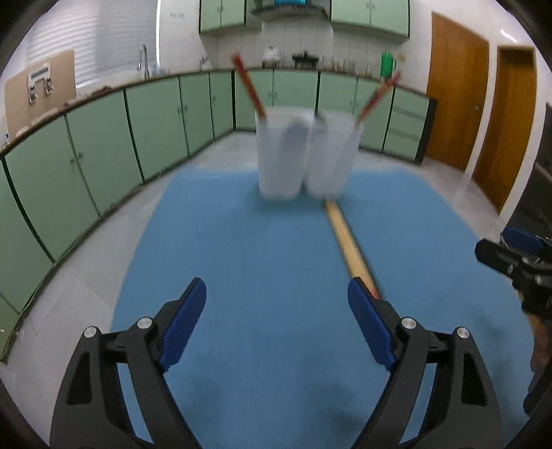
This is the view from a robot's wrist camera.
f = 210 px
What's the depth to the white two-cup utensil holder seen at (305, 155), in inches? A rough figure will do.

11 inches.

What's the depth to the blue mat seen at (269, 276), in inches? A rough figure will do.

8 inches.

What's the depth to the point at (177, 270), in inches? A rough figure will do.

8 inches.

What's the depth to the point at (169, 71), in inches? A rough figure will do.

60 inches.

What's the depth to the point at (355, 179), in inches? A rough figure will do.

15 inches.

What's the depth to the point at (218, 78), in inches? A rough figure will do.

65 inches.

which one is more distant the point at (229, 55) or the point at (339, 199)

The point at (229, 55).

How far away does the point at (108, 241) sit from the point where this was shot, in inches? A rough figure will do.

35 inches.

